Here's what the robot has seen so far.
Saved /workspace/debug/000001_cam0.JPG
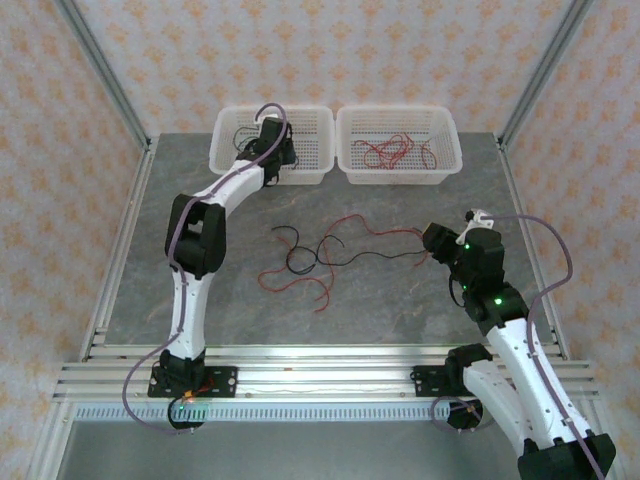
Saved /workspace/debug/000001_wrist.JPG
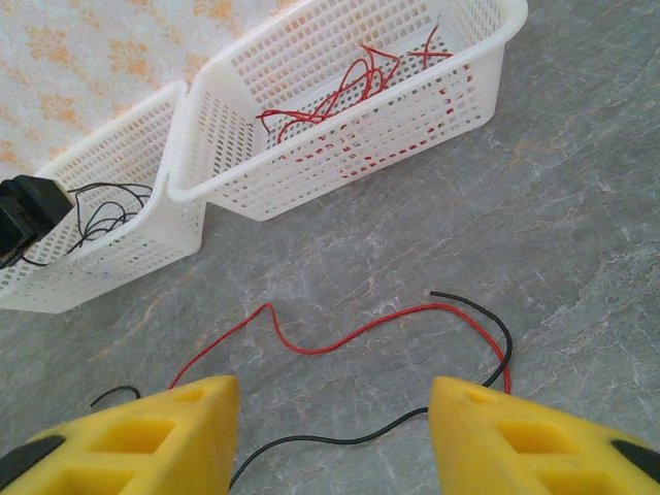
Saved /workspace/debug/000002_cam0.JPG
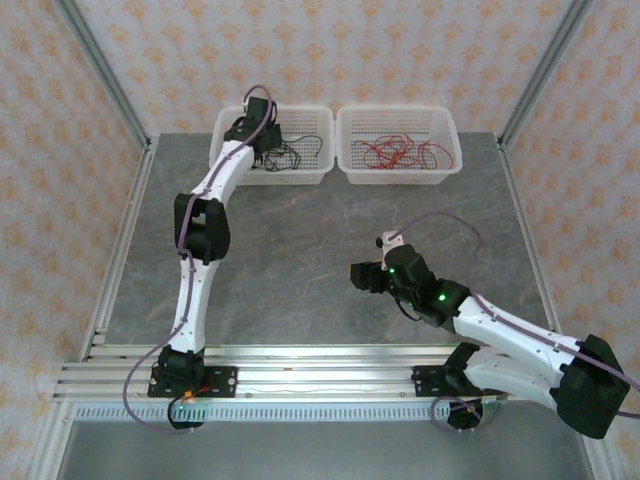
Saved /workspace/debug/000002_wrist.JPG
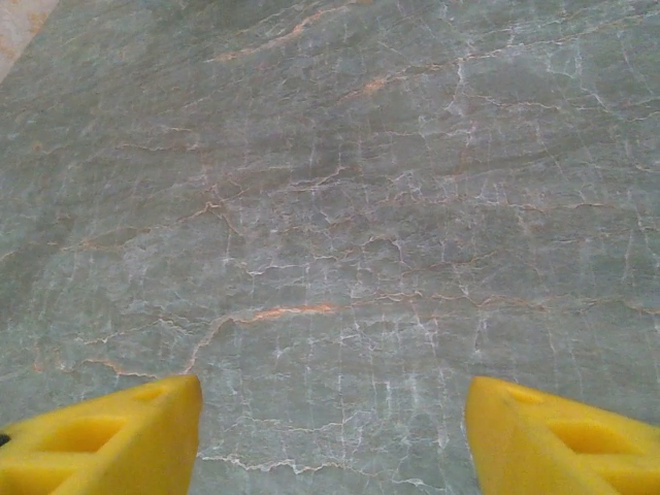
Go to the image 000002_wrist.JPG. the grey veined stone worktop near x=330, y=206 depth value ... 0.265 m
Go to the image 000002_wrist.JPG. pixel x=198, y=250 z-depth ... 0.291 m
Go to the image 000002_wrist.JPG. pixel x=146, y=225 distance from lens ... 0.321 m
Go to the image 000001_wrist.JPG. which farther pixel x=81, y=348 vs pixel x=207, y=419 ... pixel x=81, y=348
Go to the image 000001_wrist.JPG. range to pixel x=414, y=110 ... 0.333 m
